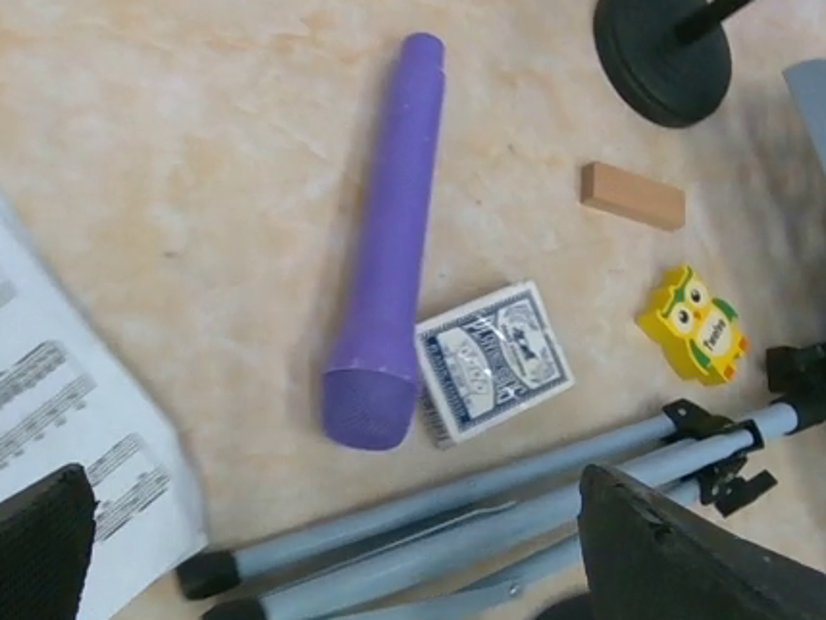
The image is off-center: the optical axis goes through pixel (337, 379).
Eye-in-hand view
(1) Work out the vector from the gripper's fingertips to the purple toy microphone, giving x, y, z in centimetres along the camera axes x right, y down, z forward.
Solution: (1.6, -2.2, 23.6)
